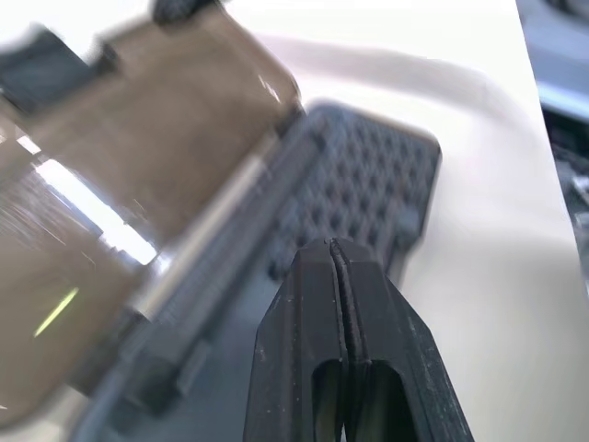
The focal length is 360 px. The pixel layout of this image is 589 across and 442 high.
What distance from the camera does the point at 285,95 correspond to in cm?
22.5

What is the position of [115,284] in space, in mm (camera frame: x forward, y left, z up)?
(148, 73, -25)

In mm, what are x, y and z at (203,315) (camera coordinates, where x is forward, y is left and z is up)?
(139, 35, -36)

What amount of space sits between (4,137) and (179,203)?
6.9cm

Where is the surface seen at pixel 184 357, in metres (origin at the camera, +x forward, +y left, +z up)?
(0.130, 0.040, -0.049)

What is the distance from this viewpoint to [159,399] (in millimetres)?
122

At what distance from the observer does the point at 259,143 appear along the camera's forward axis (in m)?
0.204

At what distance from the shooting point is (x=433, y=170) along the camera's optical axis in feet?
0.699

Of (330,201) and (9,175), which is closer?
(9,175)

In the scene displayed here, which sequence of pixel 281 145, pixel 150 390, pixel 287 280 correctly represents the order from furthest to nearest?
pixel 281 145
pixel 150 390
pixel 287 280

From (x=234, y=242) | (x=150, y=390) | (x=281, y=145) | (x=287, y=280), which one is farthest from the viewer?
(x=281, y=145)

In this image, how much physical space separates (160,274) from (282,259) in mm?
53

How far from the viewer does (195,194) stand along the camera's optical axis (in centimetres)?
17.4

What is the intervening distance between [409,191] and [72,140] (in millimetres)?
163

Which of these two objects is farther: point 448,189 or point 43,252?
point 448,189

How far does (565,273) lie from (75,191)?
243 millimetres

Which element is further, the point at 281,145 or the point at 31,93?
the point at 281,145

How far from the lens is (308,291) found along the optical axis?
0.226 feet

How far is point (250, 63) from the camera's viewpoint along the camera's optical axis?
217 millimetres

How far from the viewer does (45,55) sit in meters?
0.147

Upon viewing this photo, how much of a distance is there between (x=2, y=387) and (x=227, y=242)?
0.094 metres

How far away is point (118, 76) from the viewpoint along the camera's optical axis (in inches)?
6.52

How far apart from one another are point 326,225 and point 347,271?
0.100 m
